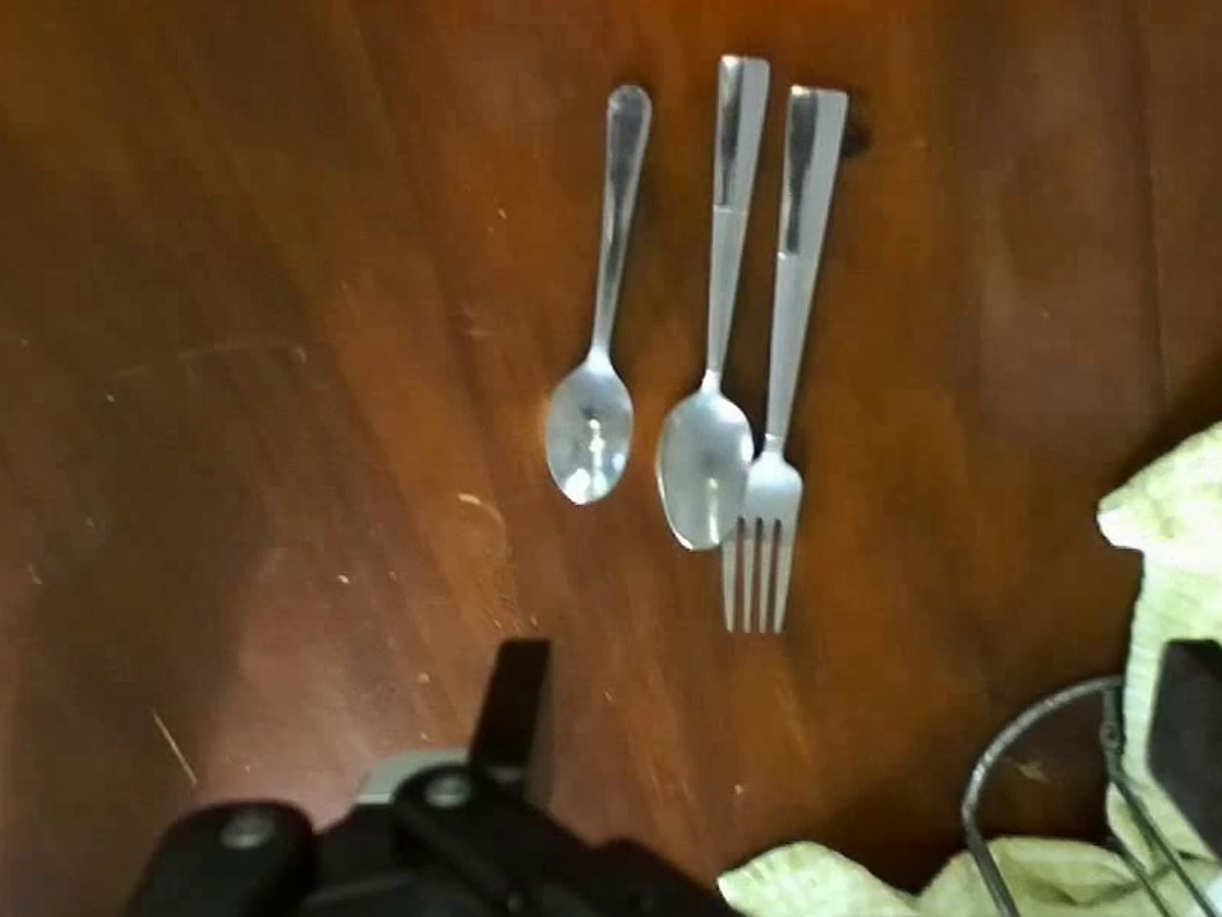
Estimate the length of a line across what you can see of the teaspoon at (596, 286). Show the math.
True size ≈ 13.8 cm
Endpoints: (583, 504), (607, 103)
Apparent size = √((607 - 583)² + (504 - 103)²) = 402 px
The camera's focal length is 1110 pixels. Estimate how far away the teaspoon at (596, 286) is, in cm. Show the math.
Depth = focal length × true size / apparent size = 1110 × 13.8 / 402 = 38.1 cm
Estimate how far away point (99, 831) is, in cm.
46.2
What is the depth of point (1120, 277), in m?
0.391
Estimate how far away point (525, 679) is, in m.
0.143
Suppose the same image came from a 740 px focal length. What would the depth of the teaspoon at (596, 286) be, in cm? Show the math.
Depth = focal length × true size / apparent size = 740 × 13.8 / 402 = 25.4 cm
